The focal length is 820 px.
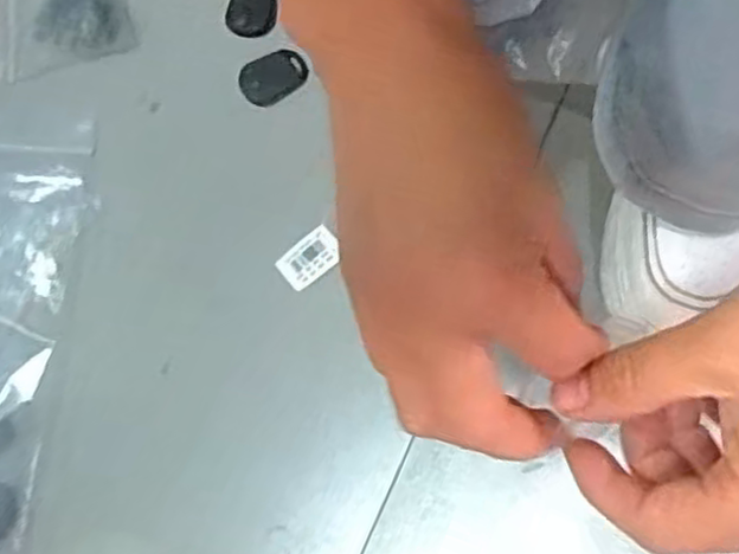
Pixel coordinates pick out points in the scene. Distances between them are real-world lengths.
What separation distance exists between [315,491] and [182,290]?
12.7cm

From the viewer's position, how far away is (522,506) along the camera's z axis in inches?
16.53

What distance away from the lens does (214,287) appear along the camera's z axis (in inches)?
18.50

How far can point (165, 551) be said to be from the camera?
442mm

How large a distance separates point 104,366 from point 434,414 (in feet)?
0.886

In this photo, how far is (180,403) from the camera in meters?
0.454

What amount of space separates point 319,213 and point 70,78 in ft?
0.564

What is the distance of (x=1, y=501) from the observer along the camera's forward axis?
45.4cm

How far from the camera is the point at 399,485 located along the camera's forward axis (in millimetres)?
432

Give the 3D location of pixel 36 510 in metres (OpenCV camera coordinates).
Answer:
(-0.154, 0.106, 0.452)

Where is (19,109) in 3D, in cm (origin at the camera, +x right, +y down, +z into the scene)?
(-19.8, -10.1, 50.6)

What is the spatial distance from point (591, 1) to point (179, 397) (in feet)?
0.966

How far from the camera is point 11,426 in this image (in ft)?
1.516

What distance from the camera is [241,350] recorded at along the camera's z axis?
45.9cm

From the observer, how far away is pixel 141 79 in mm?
501

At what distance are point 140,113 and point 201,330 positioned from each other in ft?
0.443

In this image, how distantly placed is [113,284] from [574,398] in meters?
0.309

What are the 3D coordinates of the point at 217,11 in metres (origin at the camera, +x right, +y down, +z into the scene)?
(-0.092, -0.166, 0.510)
